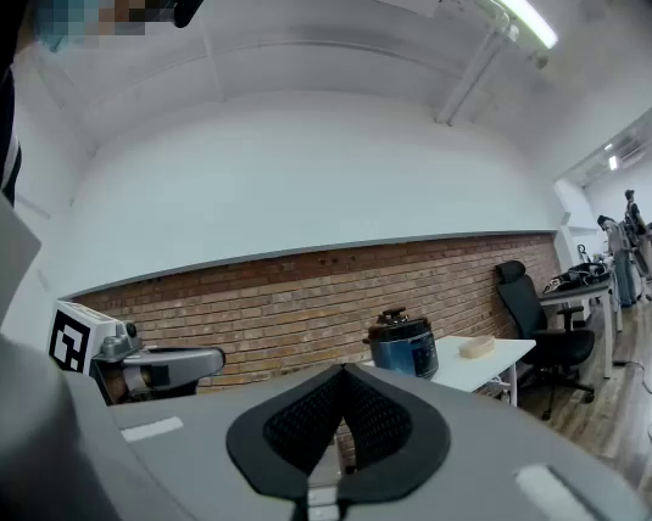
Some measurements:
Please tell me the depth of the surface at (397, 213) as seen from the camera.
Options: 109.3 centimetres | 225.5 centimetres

109.3 centimetres

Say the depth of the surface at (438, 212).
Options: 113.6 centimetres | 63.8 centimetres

113.6 centimetres

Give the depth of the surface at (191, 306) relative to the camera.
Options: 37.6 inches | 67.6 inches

37.6 inches

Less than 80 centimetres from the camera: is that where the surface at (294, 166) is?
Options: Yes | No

No

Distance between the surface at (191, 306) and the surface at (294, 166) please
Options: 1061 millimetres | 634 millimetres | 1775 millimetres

1061 millimetres

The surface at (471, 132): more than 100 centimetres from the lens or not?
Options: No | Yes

Yes

